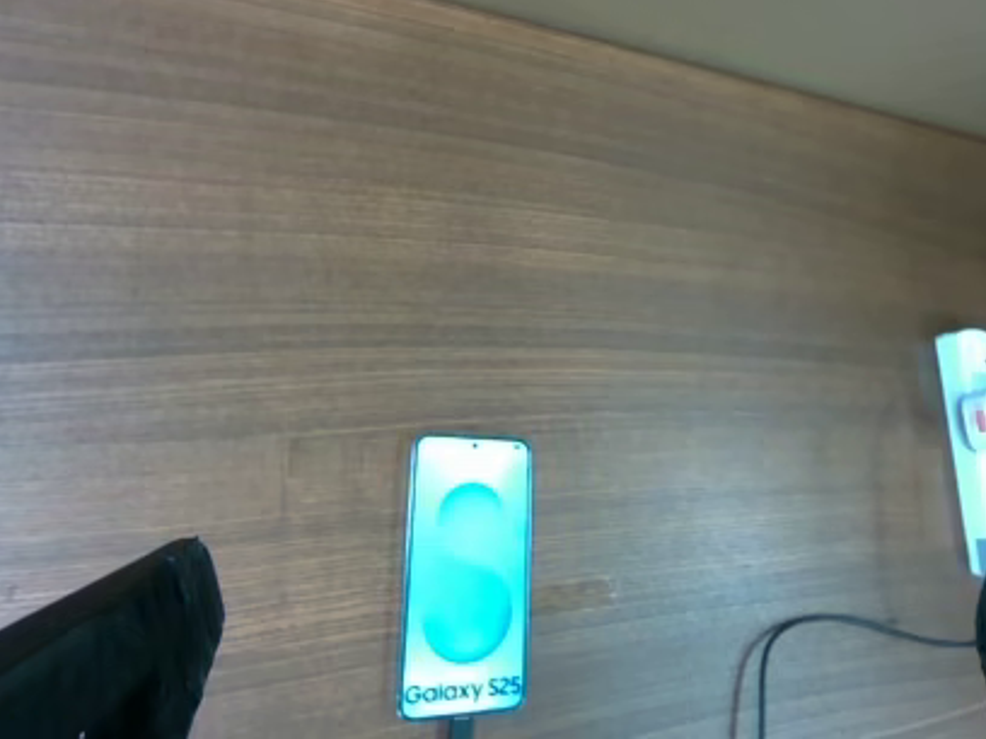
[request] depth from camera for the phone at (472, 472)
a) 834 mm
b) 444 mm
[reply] b)
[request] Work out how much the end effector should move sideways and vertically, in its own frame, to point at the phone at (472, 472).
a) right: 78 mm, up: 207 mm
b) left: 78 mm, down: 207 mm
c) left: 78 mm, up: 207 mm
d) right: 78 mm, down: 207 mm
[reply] b)
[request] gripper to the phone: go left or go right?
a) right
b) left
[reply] b)
